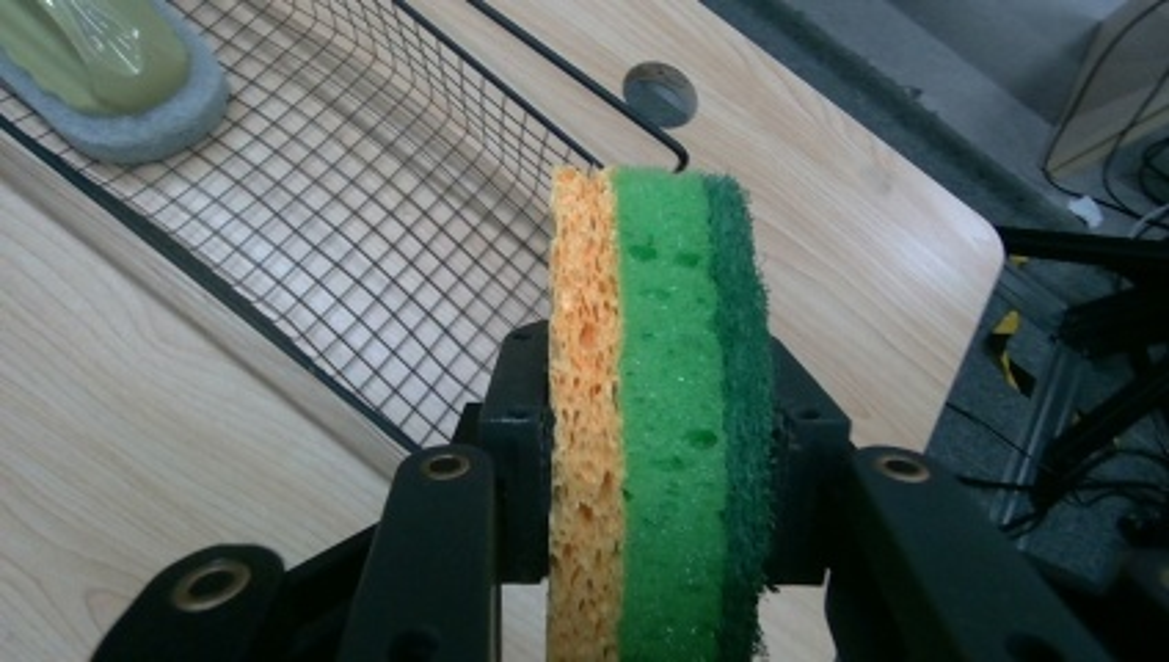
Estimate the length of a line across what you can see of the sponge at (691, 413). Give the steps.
Actual size ~ 2.6 cm
Opposite edges: (555, 413), (770, 413)
Size in pixels = 770 - 555 = 215 px
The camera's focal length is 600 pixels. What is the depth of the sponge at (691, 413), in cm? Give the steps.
Depth = focal length * actual size / size in pixels = 600 * 2.6 / 215 = 7.3 cm
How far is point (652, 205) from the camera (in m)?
0.081
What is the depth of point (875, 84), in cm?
123.7
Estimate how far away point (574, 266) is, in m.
0.079
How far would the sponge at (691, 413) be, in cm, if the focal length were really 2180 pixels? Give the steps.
Depth = focal length * actual size / size in pixels = 2180 * 2.6 / 215 = 26.4 cm
